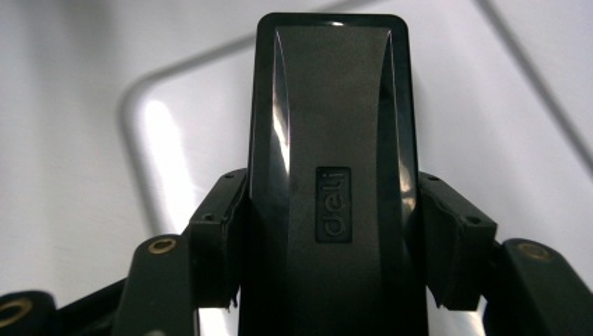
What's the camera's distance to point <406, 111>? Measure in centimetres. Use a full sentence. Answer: The distance between the lens and point <406, 111> is 8.1 cm.
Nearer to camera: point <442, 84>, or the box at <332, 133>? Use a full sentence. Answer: Point <442, 84> and the box at <332, 133> differ in depth, and the closer of them is the box at <332, 133>.
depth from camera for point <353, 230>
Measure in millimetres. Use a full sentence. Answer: The range from the camera to point <353, 230> is 75 mm.
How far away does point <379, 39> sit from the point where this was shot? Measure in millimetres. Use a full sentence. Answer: Point <379, 39> sits 85 mm from the camera.
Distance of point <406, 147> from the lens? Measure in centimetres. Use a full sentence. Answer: In camera coordinates, point <406, 147> has a depth of 7.9 cm.
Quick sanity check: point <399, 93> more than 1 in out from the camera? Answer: yep
